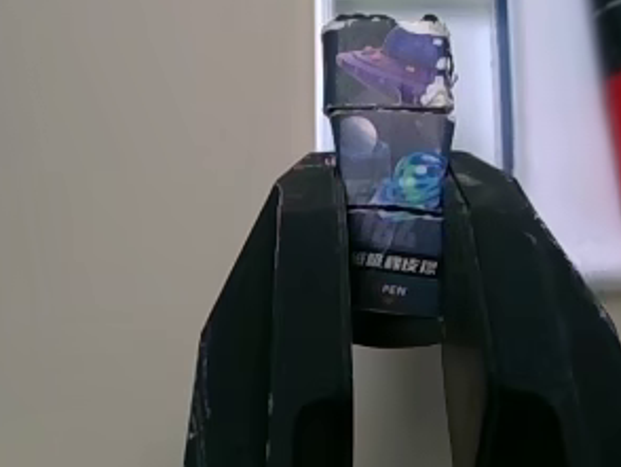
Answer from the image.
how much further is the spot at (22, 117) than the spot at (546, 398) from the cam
95 mm
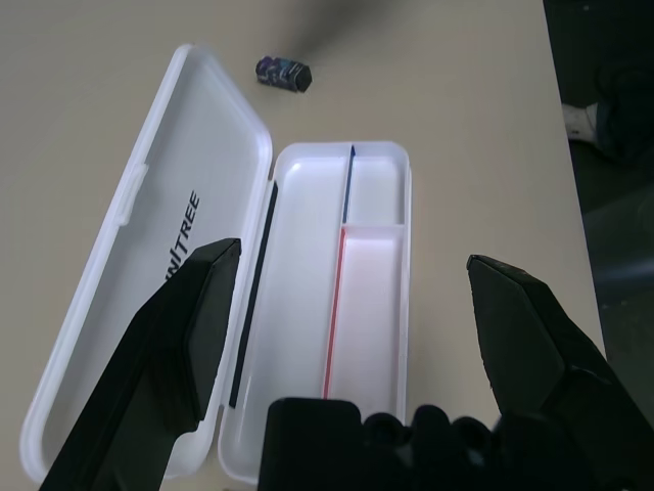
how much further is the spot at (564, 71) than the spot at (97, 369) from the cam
1110 mm
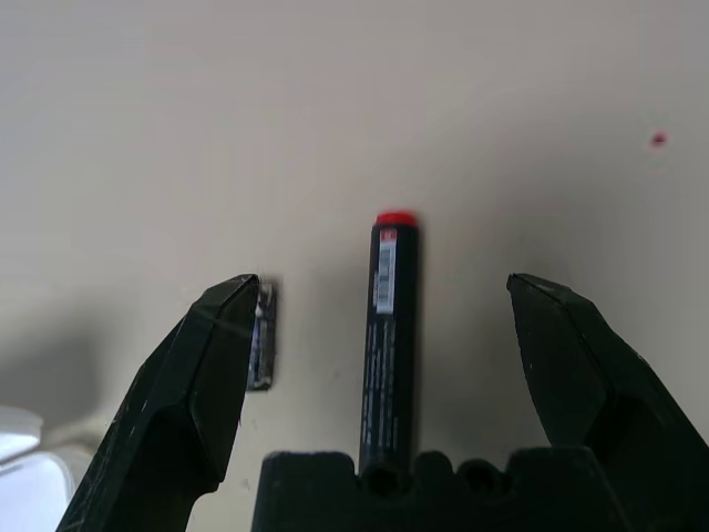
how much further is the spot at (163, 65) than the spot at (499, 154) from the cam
53 mm
